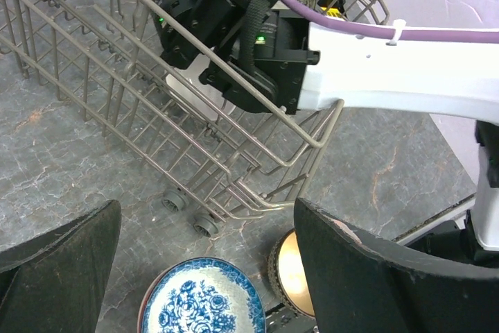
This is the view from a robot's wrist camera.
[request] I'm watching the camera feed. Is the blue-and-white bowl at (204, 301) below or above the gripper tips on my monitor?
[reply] Below
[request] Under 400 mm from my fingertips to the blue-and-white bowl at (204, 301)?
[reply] Yes
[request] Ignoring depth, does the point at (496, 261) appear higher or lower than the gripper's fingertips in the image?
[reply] Lower
